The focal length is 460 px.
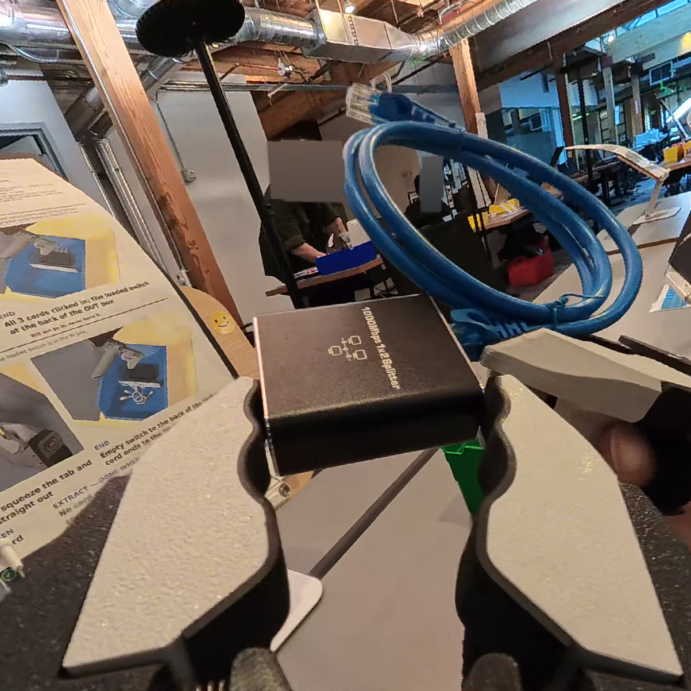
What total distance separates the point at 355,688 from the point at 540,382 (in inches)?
13.65

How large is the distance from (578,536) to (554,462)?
2.0 centimetres

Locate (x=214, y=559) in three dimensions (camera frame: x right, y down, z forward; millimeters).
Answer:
(-20, 34, 70)

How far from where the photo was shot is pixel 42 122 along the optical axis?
387.5 cm

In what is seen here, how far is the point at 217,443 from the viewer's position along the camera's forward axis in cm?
9.9

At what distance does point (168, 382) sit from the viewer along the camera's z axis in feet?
1.399

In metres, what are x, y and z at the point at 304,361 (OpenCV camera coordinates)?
(-0.011, 0.006, 0.129)

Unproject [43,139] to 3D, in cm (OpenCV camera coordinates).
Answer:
(-220.0, -145.2, 389.2)

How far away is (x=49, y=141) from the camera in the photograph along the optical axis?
3883 millimetres

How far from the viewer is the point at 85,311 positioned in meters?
0.415

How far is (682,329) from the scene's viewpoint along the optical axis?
0.909m

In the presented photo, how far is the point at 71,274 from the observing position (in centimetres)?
42.8

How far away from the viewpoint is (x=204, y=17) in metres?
1.938

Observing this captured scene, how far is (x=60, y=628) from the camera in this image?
61 millimetres
